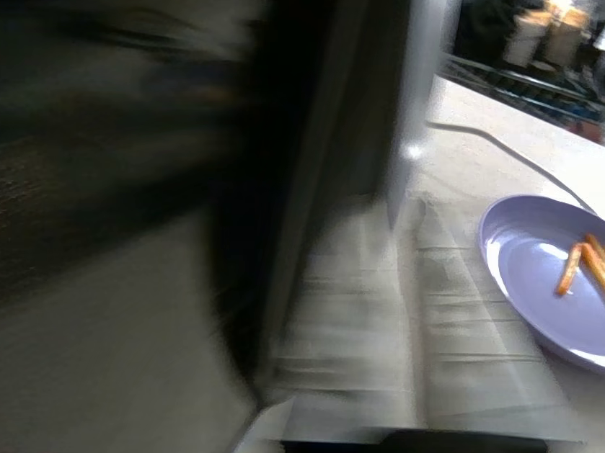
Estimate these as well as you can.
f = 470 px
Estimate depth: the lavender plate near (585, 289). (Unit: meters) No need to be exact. 0.40 m
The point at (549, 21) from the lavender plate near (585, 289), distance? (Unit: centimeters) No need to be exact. 82 cm
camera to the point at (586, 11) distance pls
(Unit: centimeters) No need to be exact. 98 cm
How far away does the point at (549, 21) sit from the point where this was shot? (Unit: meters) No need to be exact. 0.97 m
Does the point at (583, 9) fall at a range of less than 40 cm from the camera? nope
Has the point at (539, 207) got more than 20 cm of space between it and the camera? yep
